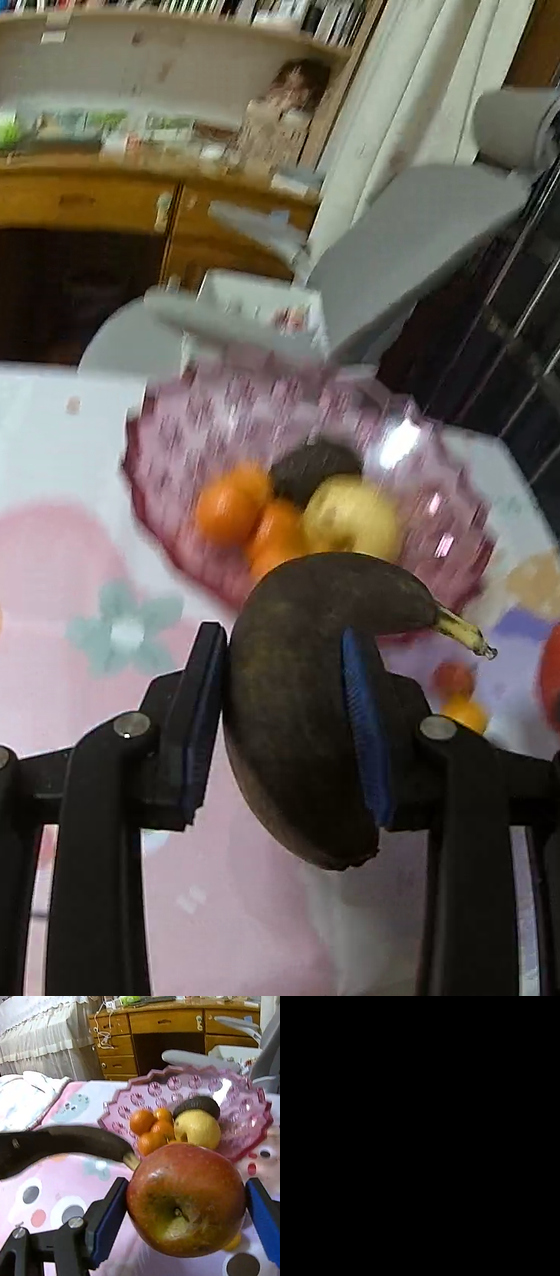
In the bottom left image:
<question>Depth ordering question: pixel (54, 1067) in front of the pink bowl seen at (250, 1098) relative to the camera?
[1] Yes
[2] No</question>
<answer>[2]</answer>
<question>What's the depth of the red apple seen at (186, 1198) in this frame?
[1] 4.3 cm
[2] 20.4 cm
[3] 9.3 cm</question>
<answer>[3]</answer>
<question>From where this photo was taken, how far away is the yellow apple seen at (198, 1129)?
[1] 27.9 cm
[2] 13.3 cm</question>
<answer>[1]</answer>
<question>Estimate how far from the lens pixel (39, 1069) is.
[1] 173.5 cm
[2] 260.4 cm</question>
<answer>[1]</answer>
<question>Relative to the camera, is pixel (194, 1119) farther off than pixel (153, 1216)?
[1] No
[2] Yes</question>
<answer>[2]</answer>
